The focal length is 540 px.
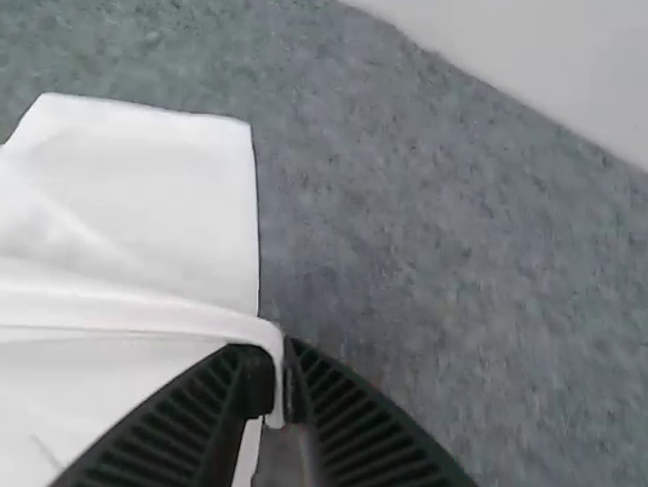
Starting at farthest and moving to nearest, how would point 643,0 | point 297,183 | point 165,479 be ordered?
point 643,0
point 297,183
point 165,479

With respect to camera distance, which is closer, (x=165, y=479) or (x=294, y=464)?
(x=165, y=479)

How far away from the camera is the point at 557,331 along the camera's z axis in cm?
33.0

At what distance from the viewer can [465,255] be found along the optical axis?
1.050 ft

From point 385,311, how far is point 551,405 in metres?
0.111

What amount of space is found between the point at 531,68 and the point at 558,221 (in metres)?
0.125

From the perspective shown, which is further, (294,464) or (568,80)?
(568,80)

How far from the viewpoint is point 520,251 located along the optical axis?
0.339m

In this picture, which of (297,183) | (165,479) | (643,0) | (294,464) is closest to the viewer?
(165,479)

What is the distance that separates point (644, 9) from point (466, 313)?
242 millimetres

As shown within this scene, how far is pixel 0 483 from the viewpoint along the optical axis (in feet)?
0.601

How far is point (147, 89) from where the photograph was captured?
0.274 metres

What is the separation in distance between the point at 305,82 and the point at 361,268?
0.115 meters

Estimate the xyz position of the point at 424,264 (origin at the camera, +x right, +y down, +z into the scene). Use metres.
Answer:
(0.056, 0.012, 0.305)

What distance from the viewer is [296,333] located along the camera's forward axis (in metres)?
0.261

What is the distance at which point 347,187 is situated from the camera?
302 mm

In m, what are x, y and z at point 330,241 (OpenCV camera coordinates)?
(0.003, -0.001, 0.285)

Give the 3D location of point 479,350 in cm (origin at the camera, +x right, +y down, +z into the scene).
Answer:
(8.4, 5.8, 30.0)

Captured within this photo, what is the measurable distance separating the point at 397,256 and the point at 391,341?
0.156 feet

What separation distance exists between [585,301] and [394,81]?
0.600 feet

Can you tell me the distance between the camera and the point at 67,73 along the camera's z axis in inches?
10.24

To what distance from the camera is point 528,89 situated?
0.422m

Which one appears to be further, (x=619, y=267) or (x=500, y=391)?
(x=619, y=267)
